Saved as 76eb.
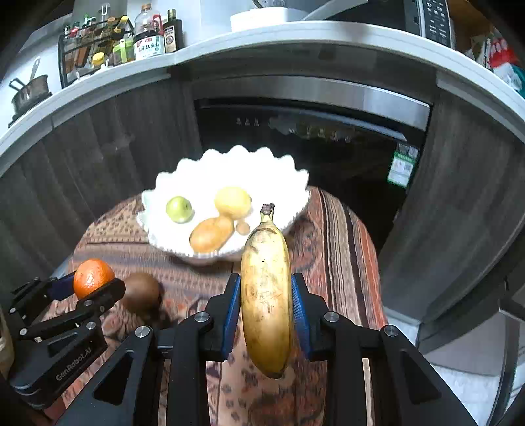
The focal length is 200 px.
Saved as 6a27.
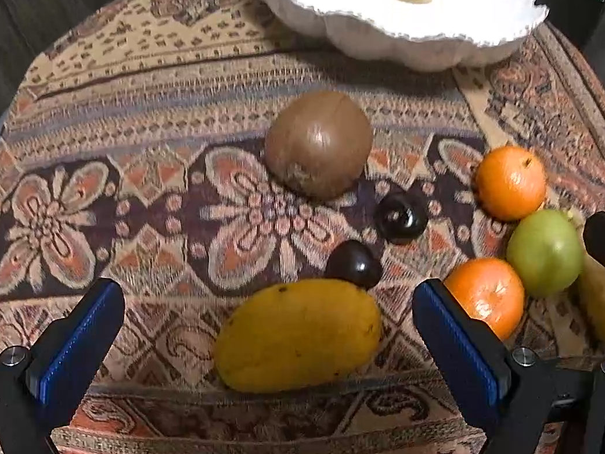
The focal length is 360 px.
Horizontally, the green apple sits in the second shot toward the right.
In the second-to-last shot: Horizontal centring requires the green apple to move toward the right.
